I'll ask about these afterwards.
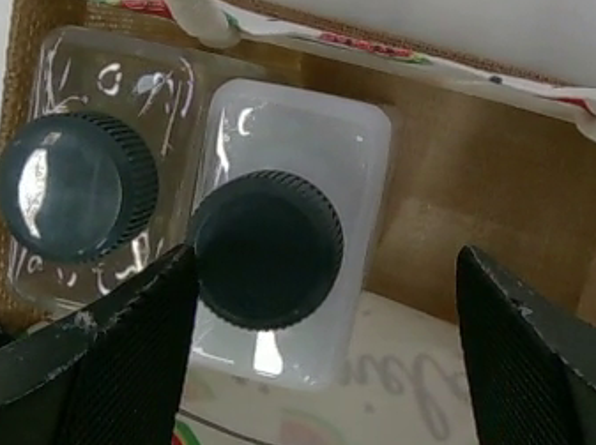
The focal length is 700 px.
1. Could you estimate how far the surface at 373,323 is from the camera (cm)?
29.0
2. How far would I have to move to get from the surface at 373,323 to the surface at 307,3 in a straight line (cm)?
15.1
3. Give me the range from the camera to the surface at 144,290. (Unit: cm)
11.6
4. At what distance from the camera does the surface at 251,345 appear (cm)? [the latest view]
17.7
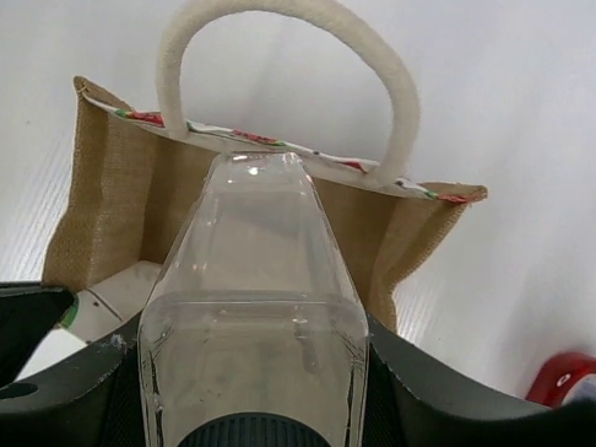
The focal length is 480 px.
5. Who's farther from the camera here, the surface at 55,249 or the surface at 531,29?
surface at 531,29
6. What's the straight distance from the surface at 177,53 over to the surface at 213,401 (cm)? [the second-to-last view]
12.2
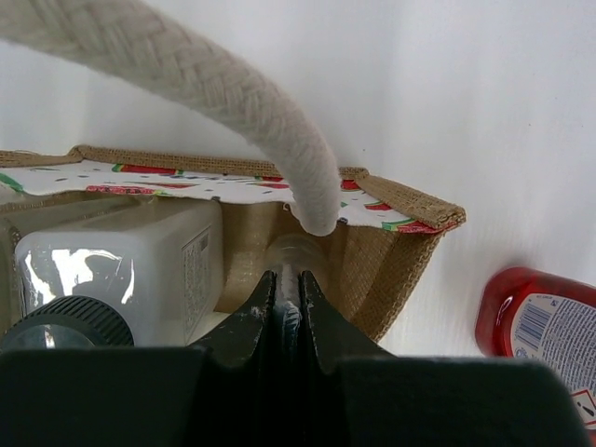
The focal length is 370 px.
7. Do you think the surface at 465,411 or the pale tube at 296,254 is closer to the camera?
surface at 465,411
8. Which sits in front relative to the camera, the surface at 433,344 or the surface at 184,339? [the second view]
surface at 184,339
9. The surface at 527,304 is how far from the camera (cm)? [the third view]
25.7
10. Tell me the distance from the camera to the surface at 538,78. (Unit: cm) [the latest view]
27.7
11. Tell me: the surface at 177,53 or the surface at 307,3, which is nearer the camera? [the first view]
surface at 177,53
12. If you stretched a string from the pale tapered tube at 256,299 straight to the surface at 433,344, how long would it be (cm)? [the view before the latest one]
34.0
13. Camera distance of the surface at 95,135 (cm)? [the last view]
26.7
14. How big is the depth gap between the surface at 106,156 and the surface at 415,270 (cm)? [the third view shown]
13.1
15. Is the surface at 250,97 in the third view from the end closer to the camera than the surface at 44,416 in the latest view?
no
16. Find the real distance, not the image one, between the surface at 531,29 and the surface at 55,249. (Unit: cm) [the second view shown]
39.4
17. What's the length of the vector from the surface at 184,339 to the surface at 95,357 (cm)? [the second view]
1.7
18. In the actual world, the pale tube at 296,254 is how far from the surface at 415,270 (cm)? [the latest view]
13.0
